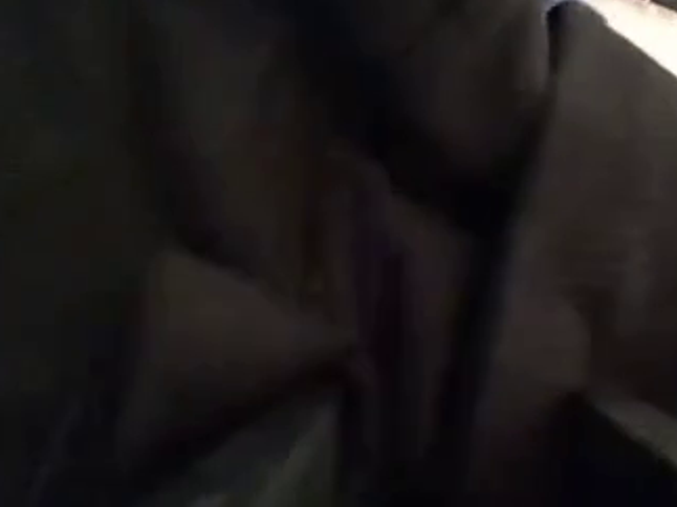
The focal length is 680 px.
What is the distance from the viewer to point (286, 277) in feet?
0.355

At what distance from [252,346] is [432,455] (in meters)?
0.031

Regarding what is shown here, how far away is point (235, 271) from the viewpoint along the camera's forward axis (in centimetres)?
10.6

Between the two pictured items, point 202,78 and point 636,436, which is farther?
point 202,78

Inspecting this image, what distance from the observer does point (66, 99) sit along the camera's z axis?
113 mm

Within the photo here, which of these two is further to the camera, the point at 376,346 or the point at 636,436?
the point at 376,346

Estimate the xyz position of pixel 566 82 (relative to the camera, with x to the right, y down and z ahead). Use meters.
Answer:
(0.039, -0.029, 0.115)

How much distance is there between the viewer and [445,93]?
0.112 meters

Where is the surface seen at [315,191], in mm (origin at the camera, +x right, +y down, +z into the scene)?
(-4, -10, 115)

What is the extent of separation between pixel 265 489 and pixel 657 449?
4.4 centimetres

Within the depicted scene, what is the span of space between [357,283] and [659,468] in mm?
52

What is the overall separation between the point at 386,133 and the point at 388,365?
0.040 meters

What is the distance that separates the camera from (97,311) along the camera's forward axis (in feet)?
0.352

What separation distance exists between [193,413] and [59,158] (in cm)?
4.7

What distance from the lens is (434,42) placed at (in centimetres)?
11.0

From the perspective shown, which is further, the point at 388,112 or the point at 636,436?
the point at 388,112

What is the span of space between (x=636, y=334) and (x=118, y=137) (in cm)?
9.2

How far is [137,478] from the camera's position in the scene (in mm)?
94

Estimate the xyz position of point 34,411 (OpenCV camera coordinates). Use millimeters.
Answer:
(-45, 23, 102)

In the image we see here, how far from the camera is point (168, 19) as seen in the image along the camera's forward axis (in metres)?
0.114

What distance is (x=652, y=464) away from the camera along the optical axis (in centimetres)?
7.4
